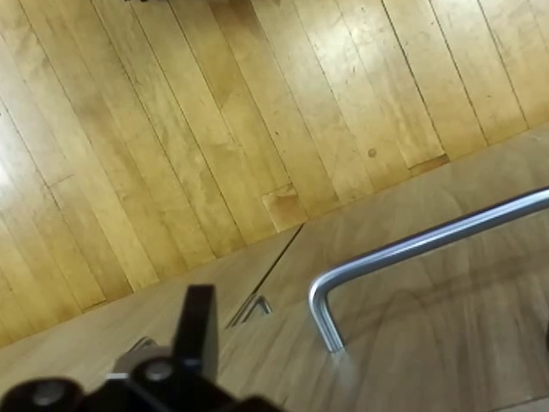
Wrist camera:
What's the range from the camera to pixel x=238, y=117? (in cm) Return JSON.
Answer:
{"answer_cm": 96.1}
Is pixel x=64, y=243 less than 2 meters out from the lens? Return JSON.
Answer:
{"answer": true}
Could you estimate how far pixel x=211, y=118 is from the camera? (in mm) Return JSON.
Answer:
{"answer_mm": 971}
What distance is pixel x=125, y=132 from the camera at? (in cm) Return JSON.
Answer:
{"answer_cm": 100.6}
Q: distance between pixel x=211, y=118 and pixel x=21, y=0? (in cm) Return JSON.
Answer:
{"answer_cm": 36.1}
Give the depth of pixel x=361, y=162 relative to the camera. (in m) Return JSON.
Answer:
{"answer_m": 0.936}
